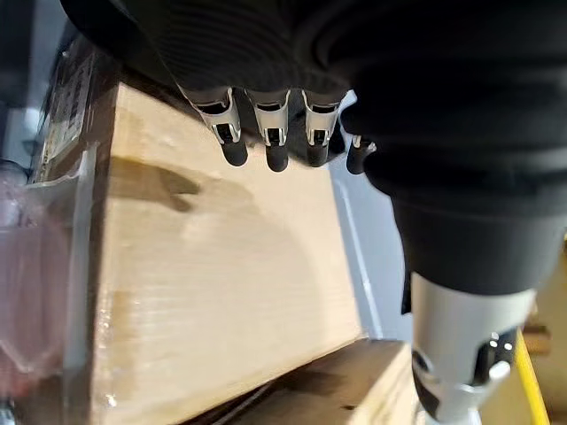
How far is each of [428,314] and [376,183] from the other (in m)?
0.035

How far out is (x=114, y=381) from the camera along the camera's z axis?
0.117 m

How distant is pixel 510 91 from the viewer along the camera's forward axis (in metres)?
0.043

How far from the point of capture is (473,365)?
0.068m

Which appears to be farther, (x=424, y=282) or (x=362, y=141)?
(x=362, y=141)

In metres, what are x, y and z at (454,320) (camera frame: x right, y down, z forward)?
(0.038, 0.021, 0.064)

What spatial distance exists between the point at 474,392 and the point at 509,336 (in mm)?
20

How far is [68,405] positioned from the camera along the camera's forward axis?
11.6 centimetres

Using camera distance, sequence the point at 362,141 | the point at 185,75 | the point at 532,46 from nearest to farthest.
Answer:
the point at 532,46 → the point at 185,75 → the point at 362,141

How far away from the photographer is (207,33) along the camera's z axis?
6.9 centimetres

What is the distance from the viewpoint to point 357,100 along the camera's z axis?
0.209 ft

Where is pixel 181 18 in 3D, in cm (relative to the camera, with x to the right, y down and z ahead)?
(-2.6, -5.0, 6.6)

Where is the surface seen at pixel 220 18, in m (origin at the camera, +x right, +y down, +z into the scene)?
(-0.016, -0.047, 0.063)

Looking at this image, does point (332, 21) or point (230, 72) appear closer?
point (332, 21)

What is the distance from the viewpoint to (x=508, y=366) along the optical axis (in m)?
0.068

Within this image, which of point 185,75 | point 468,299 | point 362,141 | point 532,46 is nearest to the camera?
point 532,46

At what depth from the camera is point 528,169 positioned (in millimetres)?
47

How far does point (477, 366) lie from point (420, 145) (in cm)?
5.6

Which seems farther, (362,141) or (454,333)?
(362,141)

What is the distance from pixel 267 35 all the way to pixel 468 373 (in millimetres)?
94

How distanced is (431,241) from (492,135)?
0.076 feet

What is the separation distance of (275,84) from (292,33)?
0.026 metres

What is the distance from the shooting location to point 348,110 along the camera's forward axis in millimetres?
67
